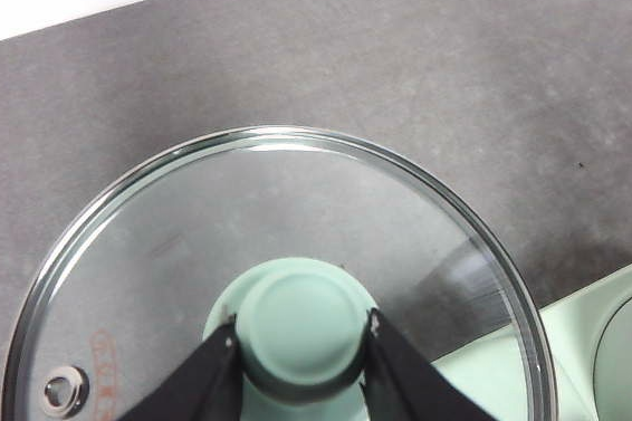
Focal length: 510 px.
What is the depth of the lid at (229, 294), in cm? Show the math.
Physical size ≈ 14.8 cm
Opposite edges: (27, 299), (524, 288)
Size in pixels = √((524 - 27)² + (299 - 288)²) = 497 px
Depth = focal length · physical size / size in pixels = 510 · 14.8 / 497 = 15.2 cm
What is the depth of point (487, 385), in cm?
23.3
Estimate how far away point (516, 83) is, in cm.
45.2
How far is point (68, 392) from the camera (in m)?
0.138
